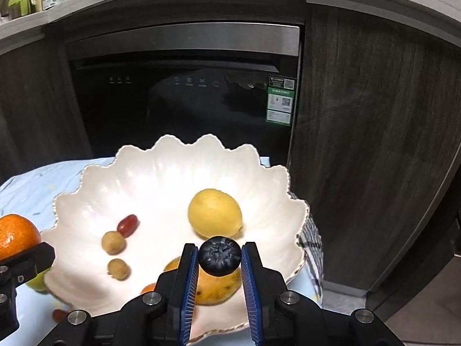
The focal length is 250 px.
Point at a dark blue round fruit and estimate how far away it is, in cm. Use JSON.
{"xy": [218, 255], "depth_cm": 11.7}
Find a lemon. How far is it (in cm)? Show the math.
Location: (214, 213)
Endpoints: (187, 214), (240, 211)
Size in the image = √((240 − 187)² + (214 − 211)²) = 53 px
Real size ≈ 5.9 cm
Distance from the camera = focal length × real size / size in the image = 250 × 5.9 / 53 = 27.8 cm
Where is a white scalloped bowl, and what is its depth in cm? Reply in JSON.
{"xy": [153, 184], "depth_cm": 34.8}
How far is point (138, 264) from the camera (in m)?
0.266
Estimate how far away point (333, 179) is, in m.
0.450
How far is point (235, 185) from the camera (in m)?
0.328
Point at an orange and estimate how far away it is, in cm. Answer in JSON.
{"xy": [12, 233], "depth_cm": 12.1}
